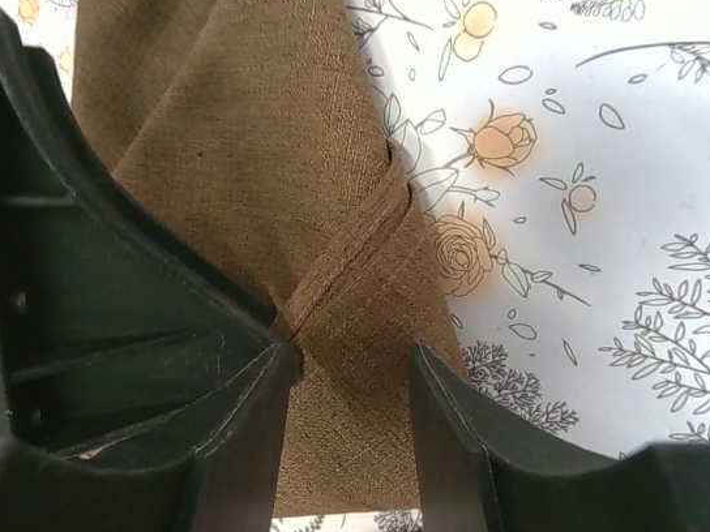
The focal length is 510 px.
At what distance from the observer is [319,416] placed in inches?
6.47

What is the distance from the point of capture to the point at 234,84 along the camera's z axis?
188 mm

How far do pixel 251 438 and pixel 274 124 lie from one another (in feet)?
0.393

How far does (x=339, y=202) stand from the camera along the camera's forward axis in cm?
16.6

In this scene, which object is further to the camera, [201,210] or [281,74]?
[201,210]

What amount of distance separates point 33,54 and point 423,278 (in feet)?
0.366

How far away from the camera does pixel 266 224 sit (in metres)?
0.192

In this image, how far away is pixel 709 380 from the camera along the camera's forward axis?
138mm

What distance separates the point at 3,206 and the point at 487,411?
0.109 metres

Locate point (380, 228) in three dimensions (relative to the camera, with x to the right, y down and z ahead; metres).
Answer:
(0.007, -0.011, 0.153)

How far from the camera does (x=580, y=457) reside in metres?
0.070

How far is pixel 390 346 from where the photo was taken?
0.155 m

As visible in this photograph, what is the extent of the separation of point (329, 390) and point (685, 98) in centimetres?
12.9

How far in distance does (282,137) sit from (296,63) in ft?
0.081

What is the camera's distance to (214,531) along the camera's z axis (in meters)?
0.069

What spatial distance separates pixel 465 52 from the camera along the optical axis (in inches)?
6.49

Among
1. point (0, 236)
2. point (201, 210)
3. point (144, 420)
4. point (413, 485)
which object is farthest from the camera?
point (201, 210)

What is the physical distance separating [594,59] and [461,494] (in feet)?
0.418

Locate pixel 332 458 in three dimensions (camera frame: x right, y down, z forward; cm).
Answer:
(-0.8, 6.4, 16.7)

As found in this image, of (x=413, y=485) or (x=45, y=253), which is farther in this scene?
(x=413, y=485)

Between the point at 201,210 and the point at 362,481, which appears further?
the point at 201,210

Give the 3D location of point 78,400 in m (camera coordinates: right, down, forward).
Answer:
(-0.073, 0.036, 0.133)

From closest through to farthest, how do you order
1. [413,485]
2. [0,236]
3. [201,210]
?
[0,236]
[413,485]
[201,210]
